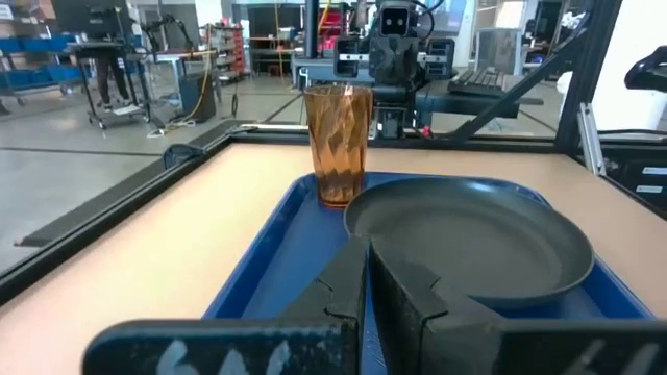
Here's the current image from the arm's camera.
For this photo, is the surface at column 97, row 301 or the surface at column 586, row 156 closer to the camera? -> the surface at column 97, row 301
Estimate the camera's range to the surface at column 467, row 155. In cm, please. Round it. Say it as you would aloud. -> sixty-nine centimetres
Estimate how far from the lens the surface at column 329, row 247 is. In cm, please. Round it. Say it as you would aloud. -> forty centimetres
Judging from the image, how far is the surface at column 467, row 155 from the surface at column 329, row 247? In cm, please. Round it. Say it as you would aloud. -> forty-three centimetres
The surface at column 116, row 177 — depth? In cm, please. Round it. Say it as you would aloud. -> two hundred sixty-eight centimetres
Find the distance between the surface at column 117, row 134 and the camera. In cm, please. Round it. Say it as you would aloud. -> three hundred seventy-five centimetres
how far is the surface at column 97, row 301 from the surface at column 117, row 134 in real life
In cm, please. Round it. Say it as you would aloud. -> four hundred sixteen centimetres
